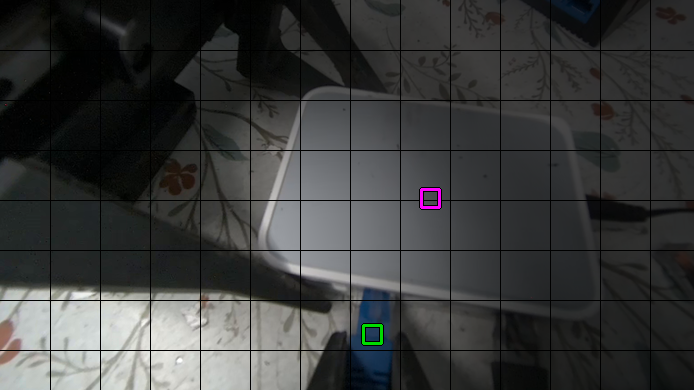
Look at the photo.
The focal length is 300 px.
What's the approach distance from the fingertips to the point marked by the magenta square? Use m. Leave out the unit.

0.024

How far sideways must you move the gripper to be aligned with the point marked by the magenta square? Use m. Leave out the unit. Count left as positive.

-0.021

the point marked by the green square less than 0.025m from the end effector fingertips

yep

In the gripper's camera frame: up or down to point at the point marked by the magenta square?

up

